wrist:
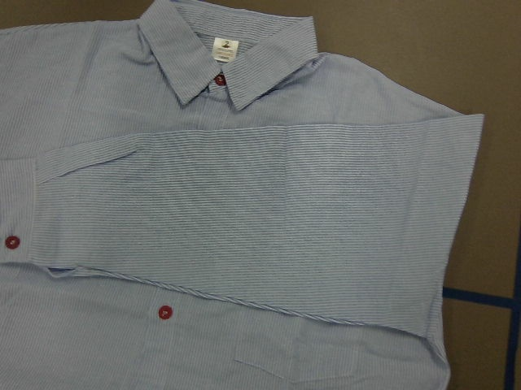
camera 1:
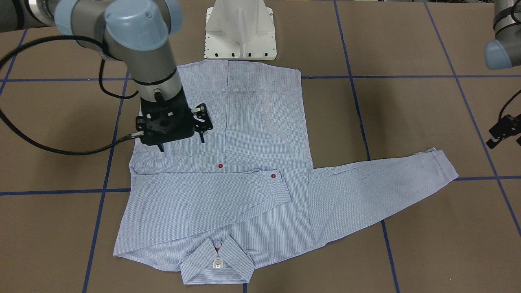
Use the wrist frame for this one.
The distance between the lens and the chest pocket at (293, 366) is 34.6 centimeters.
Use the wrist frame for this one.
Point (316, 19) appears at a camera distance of 40.4 centimeters.
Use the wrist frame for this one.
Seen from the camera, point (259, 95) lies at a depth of 38.4 centimeters.
